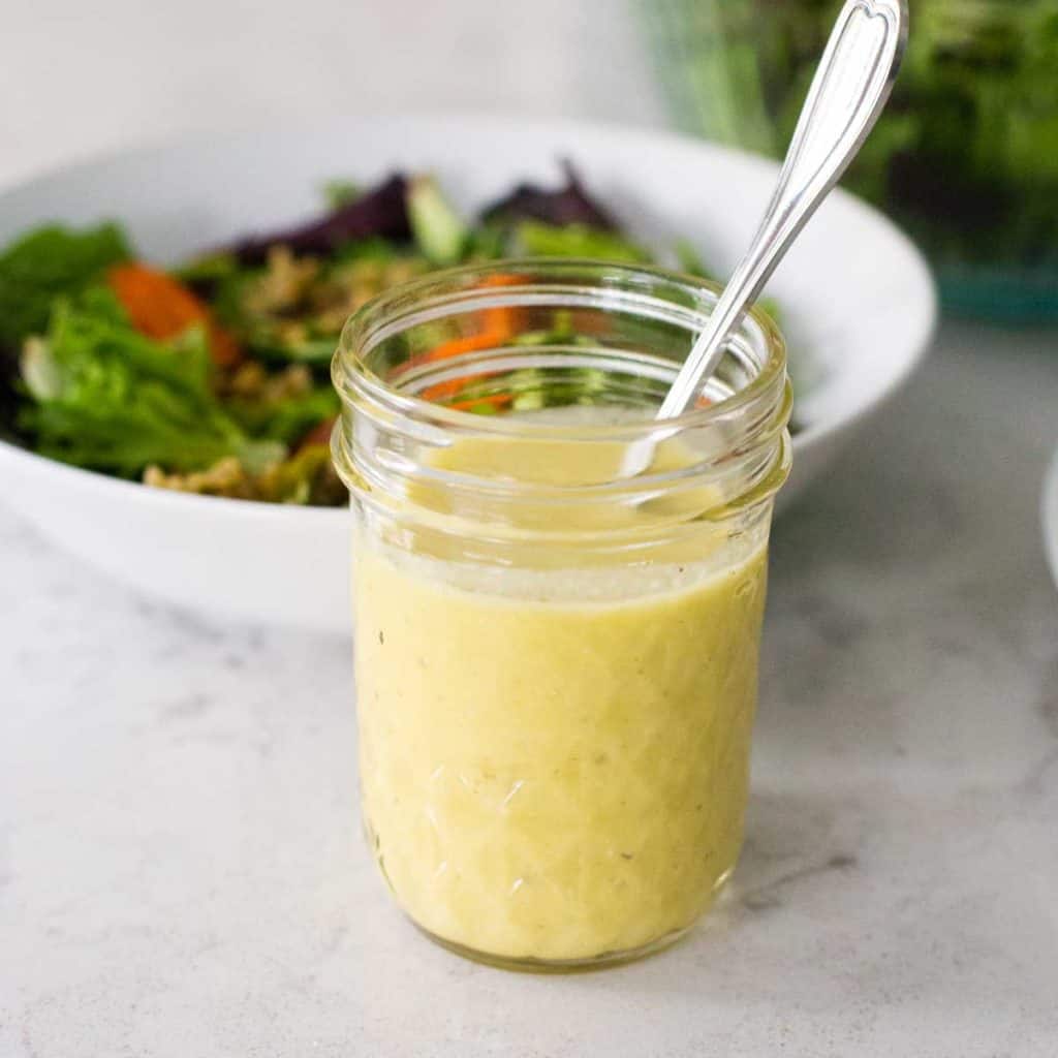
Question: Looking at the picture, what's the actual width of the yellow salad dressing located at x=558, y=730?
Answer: 2.3 inches

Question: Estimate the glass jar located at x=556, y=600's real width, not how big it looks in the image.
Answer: 2.4 inches

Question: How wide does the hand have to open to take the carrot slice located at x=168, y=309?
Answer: 0.6 inches

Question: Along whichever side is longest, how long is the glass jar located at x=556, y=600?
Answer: 4.2 inches

